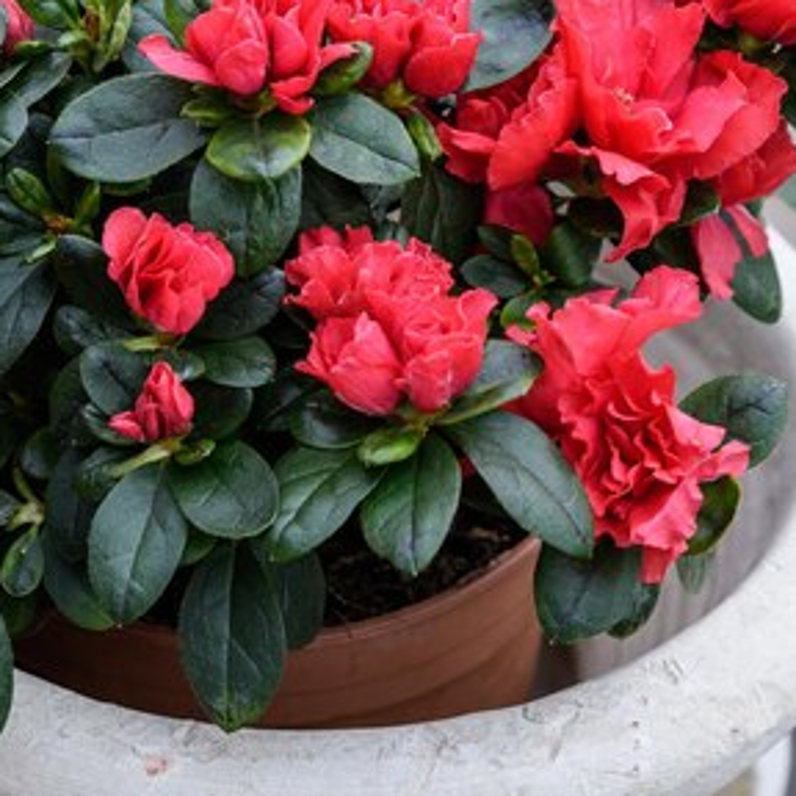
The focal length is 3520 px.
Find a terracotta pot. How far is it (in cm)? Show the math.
Position in the image: (338, 661)
Edge pixels: (23, 667), (537, 645)
Size in pixels = √((537 − 23)² + (667 − 645)²) = 514 px
True size ≈ 12.8 cm
Depth = focal length × true size / size in pixels = 3520 × 12.8 / 514 = 87.7 cm
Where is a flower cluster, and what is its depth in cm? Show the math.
Position in the image: (388, 321)
Edge pixels: (299, 250), (465, 385)
Size in pixels = √((465 − 299)² + (385 − 250)²) = 214 px
True size ≈ 4.8 cm
Depth = focal length × true size / size in pixels = 3520 × 4.8 / 214 = 79.0 cm
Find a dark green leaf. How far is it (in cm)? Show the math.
Position in the image: (233, 637)
Edge pixels: (230, 545), (236, 728)
Size in pixels = √((236 − 230)² + (728 − 545)²) = 183 px
True size ≈ 4.2 cm
Depth = focal length × true size / size in pixels = 3520 × 4.2 / 183 = 80.8 cm
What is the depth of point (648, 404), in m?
0.79
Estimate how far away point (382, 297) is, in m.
0.79
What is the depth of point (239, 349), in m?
0.82
